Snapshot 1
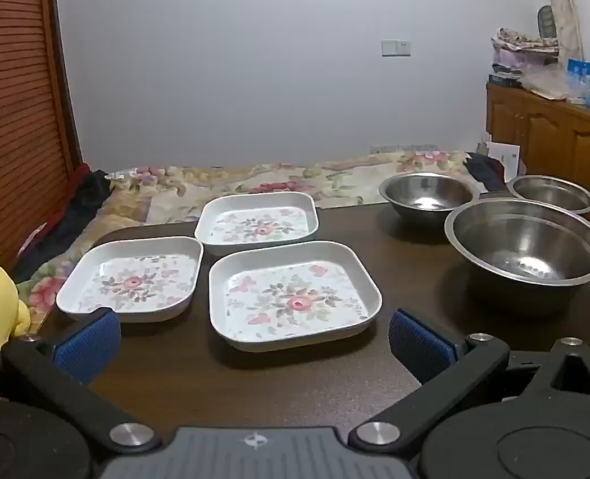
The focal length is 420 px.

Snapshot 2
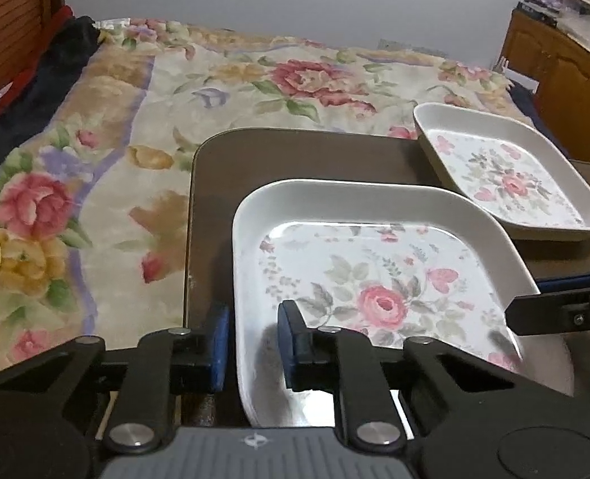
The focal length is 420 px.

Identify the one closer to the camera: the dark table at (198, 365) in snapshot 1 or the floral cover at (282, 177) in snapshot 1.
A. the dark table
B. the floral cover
A
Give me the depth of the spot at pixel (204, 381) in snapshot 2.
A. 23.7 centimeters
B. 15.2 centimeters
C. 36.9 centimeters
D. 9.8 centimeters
D
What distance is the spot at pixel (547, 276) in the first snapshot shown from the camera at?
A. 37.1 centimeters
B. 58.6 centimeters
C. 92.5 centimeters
A
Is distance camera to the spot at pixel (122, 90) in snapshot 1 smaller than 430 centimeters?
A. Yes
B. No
A
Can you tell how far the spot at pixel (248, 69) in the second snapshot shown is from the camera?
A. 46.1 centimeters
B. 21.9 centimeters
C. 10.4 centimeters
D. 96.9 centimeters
D
